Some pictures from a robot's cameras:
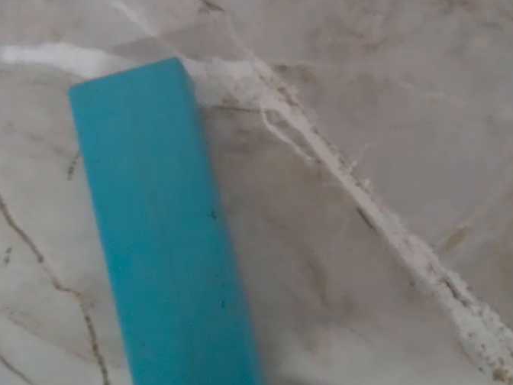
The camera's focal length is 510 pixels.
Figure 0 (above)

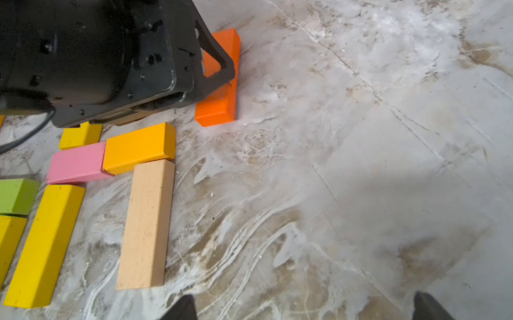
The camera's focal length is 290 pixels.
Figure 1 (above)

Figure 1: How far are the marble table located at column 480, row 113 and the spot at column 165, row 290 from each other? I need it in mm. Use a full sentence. The spot at column 165, row 290 lies at a distance from the marble table located at column 480, row 113 of about 255 mm.
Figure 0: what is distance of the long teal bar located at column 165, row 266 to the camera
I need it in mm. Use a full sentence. The range from the camera to the long teal bar located at column 165, row 266 is 127 mm.
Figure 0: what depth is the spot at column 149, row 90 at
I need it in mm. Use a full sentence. The image puts the spot at column 149, row 90 at a depth of 134 mm.
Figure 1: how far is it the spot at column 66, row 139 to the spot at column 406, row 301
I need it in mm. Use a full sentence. The distance from the spot at column 66, row 139 to the spot at column 406, row 301 is 315 mm.
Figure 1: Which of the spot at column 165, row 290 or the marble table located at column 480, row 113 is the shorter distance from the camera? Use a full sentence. Of the spot at column 165, row 290 and the marble table located at column 480, row 113, nearest the camera position is the marble table located at column 480, row 113.
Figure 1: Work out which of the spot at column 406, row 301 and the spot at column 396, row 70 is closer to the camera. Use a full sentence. When the spot at column 406, row 301 and the spot at column 396, row 70 are compared by distance to the camera, the closer is the spot at column 406, row 301.
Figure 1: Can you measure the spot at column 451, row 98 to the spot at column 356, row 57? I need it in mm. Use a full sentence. In the real scene, the spot at column 451, row 98 and the spot at column 356, row 57 are separated by 80 mm, point to point.
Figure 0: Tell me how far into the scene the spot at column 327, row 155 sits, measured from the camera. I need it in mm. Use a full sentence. From the lens, the spot at column 327, row 155 is about 141 mm away.
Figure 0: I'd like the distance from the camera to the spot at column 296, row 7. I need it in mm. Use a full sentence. From the lens, the spot at column 296, row 7 is about 147 mm away.
